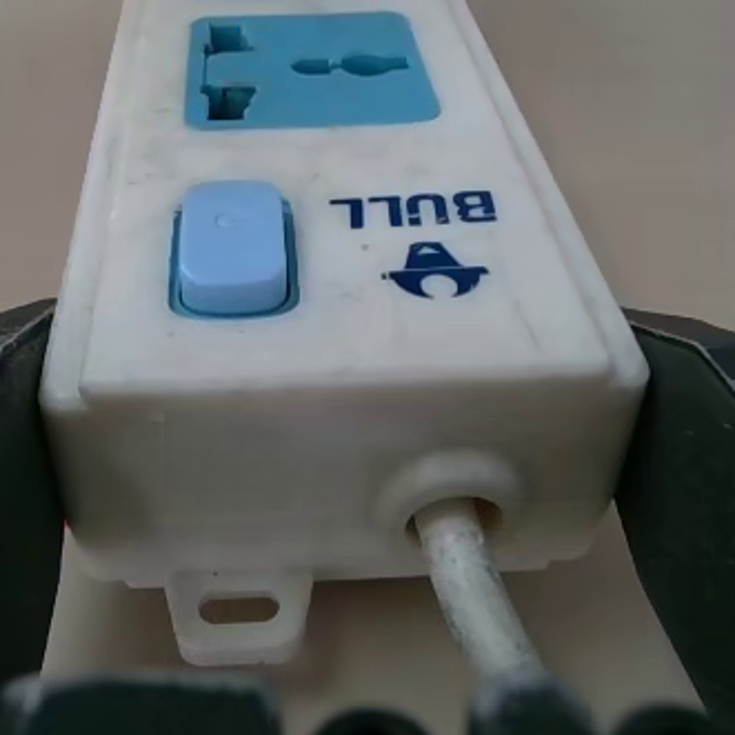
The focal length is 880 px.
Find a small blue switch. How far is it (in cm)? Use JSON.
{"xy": [234, 265], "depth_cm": 8.4}
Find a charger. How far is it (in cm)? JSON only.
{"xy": [347, 356], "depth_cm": 7.9}
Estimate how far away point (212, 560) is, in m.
0.090
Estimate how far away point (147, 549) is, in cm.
8.9
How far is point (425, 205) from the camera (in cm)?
9.6
